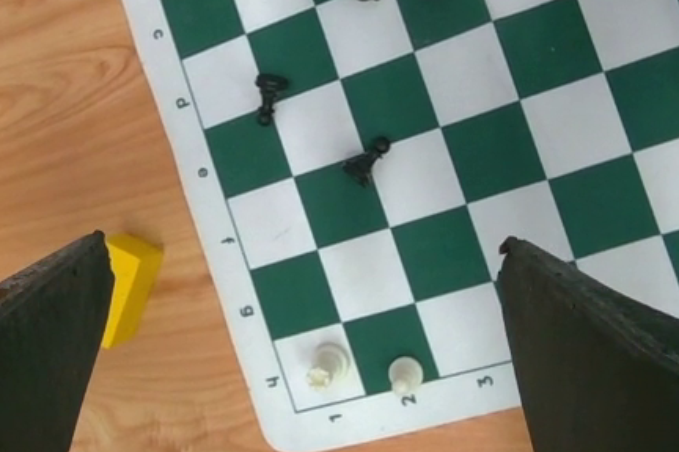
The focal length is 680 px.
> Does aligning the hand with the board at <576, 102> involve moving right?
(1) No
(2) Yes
2
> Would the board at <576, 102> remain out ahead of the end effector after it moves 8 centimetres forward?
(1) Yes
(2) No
1
